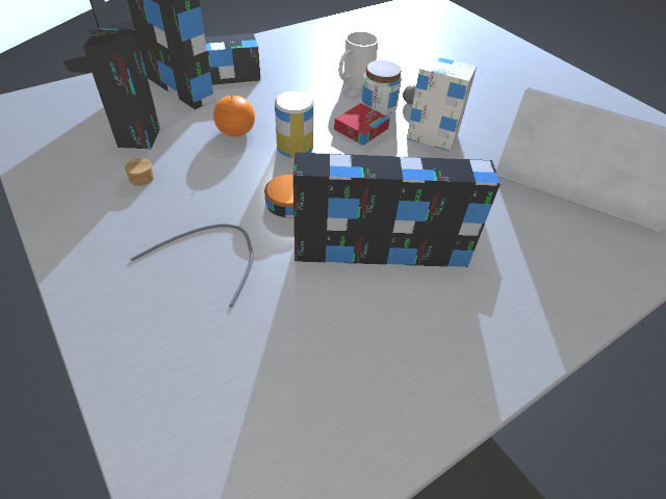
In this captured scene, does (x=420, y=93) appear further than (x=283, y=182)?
Yes

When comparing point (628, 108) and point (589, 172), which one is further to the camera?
point (628, 108)

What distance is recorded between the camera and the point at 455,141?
1.040 metres

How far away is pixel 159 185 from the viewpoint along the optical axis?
906mm

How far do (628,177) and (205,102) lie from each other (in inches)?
33.52

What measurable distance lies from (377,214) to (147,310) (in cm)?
36.8

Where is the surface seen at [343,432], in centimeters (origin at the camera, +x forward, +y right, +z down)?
(61.3, 1.4, 23.0)

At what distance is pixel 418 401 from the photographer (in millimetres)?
645

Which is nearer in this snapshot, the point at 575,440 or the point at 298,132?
the point at 298,132

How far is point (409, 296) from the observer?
0.760 metres

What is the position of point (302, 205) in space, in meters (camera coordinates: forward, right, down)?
(0.703, -0.044, -0.064)

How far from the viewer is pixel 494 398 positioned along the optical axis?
0.652 meters

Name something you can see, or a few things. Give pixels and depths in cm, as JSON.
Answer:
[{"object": "laptop", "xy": [589, 157], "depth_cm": 84.0}, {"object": "box", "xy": [361, 124], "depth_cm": 101.8}]

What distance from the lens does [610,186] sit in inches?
33.89

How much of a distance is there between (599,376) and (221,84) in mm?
1567

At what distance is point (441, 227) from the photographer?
2.410 ft

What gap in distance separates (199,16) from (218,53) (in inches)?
5.44

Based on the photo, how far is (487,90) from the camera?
1.187 m
